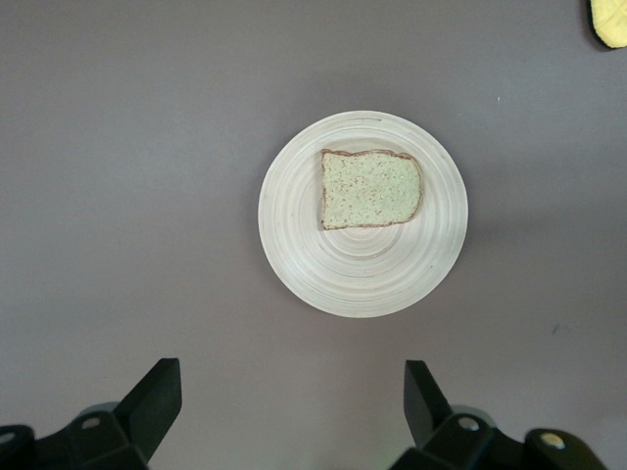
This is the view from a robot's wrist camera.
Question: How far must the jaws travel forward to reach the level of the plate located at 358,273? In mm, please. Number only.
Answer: 425

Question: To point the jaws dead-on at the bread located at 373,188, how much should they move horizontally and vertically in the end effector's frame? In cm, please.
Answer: right by 9.2, then up by 10.1

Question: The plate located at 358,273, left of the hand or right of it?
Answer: right

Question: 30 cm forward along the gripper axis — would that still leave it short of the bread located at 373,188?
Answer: Yes

